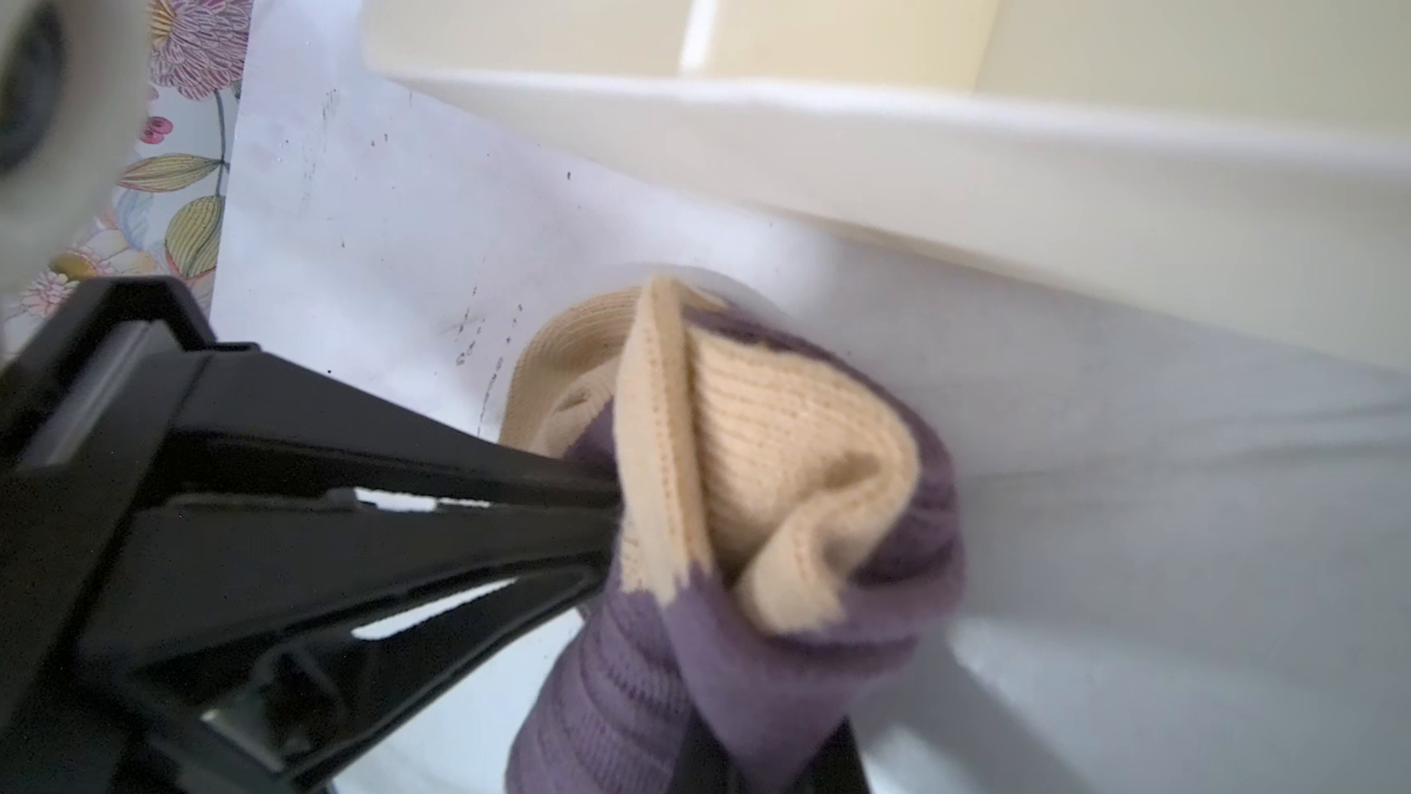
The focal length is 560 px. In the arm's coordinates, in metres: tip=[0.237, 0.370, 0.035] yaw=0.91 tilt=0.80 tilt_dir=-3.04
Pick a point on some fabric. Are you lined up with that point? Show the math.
Fabric: at (784, 577)
Spot straight below the gripper: (757, 688)
Gap right in the picture: about 0.022 m
Gap up in the picture: about 0.026 m
Picture right, in the arm's axes = (cos(yaw), sin(yaw)) = (cos(0.91), sin(0.91)) = (0.614, 0.790)
Picture up, in the arm's axes = (-sin(yaw), cos(yaw)) = (-0.790, 0.614)
Move = gap right * picture right + gap up * picture up = 0.022 * (0.614, 0.790) + 0.026 * (-0.790, 0.614) = (-0.007, 0.033) m
New position = tip + move = (0.237, 0.370) + (-0.007, 0.033) = (0.230, 0.403) m
Distance to move = sqrt((-0.007)^2 + 0.033^2) = 0.034 m
Lined up (within 0.02 m)? 0.034 >= 0.02, so no
